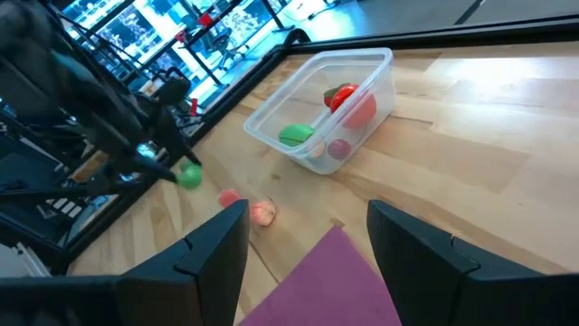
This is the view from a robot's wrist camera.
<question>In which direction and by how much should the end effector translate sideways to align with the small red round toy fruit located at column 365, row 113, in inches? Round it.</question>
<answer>Close to 3 inches to the right.</answer>
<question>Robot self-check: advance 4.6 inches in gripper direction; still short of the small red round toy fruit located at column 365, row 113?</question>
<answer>Yes.</answer>
